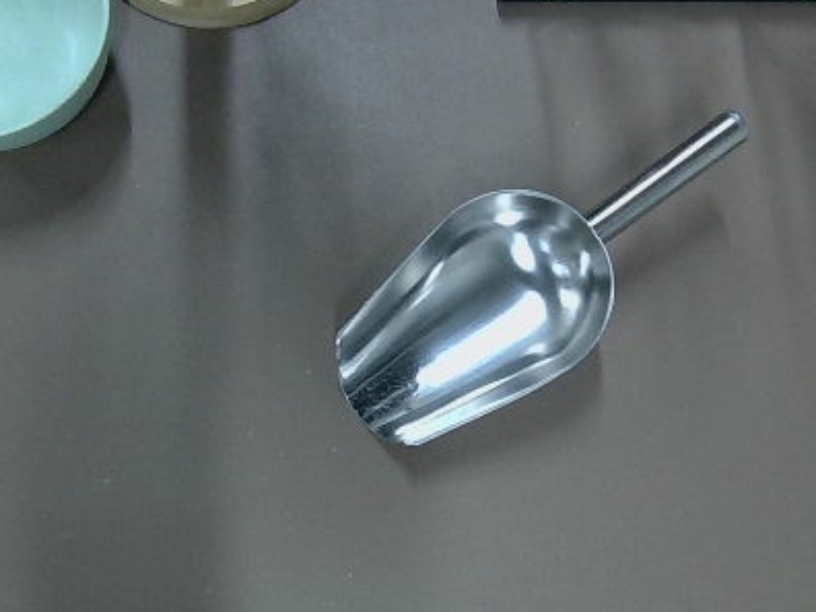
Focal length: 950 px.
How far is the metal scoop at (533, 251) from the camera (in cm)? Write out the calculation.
Physical span ≈ 9.1 cm
Edge pixels: (478, 196), (606, 324)
Span in the image = sqrt((606 - 478)^2 + (324 - 196)^2) = 181 px
Distance from the camera = focal length * physical span / span in the image = 950 * 9.1 / 181 = 47.8 cm
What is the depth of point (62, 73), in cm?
51.1
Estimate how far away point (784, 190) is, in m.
0.526
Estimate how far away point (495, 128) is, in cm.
52.6
